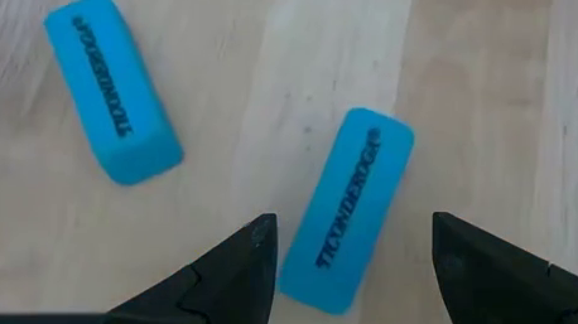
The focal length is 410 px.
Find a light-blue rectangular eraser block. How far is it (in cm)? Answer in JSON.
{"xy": [328, 257], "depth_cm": 10.8}
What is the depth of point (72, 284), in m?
0.113
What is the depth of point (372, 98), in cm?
12.6
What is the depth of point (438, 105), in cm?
12.7
